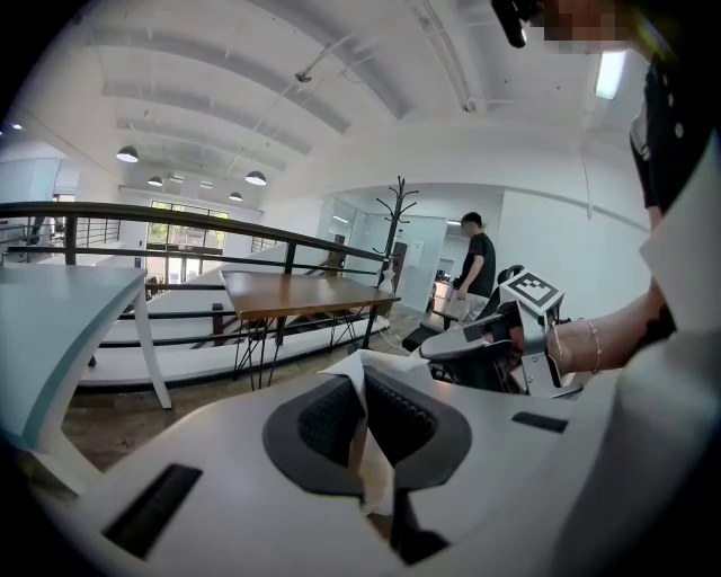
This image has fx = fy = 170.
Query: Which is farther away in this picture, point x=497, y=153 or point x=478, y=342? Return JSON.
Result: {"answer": "point x=497, y=153"}
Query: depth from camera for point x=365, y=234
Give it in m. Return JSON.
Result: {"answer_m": 5.05}
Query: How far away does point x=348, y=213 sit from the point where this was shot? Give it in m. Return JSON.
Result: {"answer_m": 4.65}
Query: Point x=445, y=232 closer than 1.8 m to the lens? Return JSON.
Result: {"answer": false}
